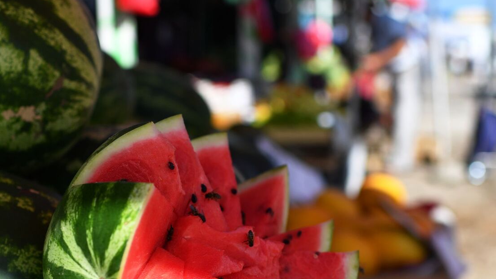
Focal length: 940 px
Please compute the straight-line distance between the orange fruit at column 398, row 248 and the surface at column 268, row 254. (Unit: inches) Just the number. 46.2
Checking: how far is the orange fruit at column 398, row 248 from my camera right now, in inches? Just the number. 78.3
Find the distance between the surface at column 170, row 183 and the surface at column 4, row 257. (Unit: inches) Just the number. 7.2
Along the viewing direction, how far away is the surface at column 4, row 257, in inches? Just the number. 35.1
What's the depth to the surface at column 170, row 183, in inches? Just the number. 32.8
